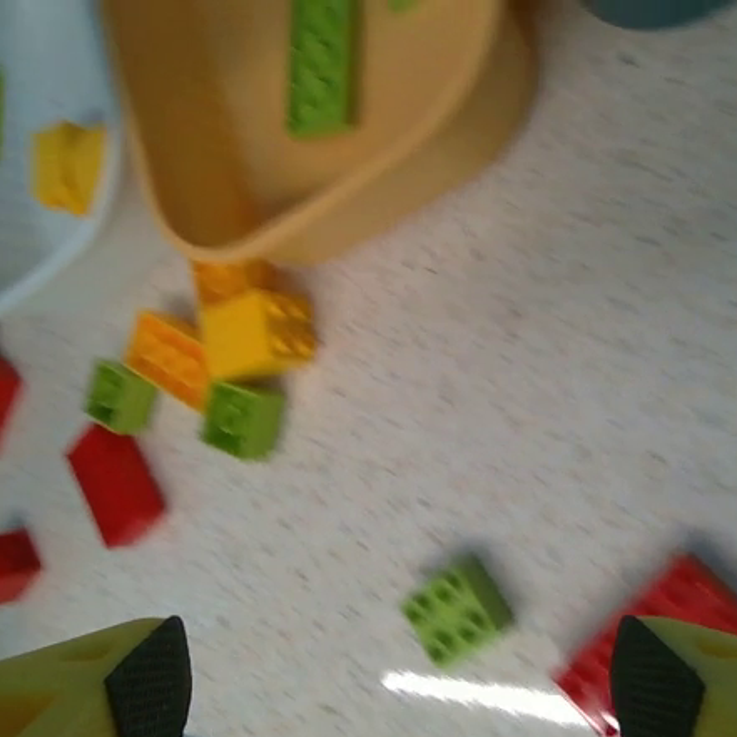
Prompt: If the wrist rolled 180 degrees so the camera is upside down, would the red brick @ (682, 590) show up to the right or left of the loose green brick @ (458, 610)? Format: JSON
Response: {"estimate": "left"}

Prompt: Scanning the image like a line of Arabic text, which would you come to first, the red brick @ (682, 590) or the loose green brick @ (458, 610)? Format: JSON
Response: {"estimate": "the red brick"}

